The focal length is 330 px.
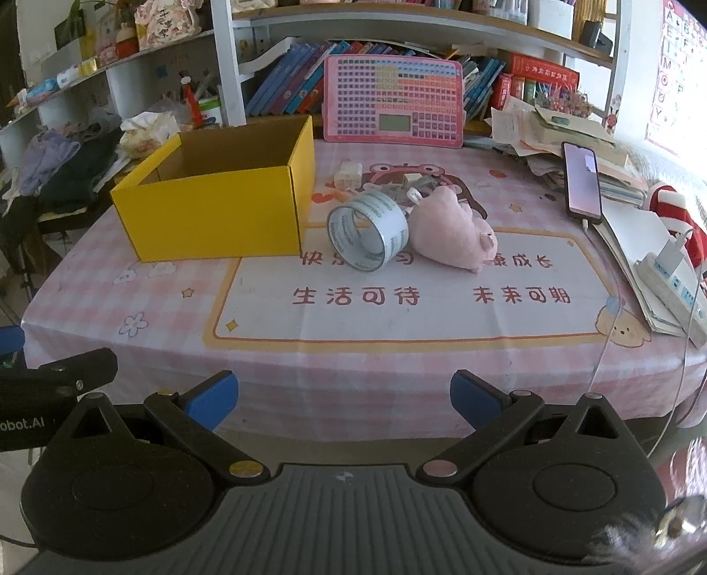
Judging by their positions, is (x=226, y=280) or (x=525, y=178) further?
(x=525, y=178)

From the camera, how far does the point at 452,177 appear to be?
554mm

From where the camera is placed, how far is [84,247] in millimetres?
449

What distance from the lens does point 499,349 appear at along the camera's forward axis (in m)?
0.29

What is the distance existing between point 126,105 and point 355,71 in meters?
0.71

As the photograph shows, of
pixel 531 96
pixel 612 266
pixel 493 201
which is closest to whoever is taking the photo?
pixel 612 266

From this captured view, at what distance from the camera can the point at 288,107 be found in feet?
2.40

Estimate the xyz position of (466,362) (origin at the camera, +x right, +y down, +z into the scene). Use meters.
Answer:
(0.116, 0.063, 0.287)

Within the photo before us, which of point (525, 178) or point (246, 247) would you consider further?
point (525, 178)

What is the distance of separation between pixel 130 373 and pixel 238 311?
0.17 m

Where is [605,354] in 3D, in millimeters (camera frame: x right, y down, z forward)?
(292, 67, 275)

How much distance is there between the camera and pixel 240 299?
1.152 ft

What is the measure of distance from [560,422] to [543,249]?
416 millimetres

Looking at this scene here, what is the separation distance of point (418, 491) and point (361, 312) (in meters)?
0.28

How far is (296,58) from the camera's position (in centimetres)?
64.2

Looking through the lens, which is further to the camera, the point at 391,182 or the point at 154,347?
the point at 391,182

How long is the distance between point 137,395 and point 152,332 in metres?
0.12

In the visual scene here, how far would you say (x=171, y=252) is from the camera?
392 mm

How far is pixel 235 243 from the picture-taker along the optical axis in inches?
15.13

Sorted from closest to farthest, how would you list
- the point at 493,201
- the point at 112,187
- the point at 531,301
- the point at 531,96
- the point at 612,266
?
the point at 531,301, the point at 612,266, the point at 493,201, the point at 112,187, the point at 531,96

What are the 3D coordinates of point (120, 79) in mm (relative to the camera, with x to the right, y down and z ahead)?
(-666, -646, 657)

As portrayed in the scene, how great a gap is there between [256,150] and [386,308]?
353mm

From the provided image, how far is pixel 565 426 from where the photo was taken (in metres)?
0.06
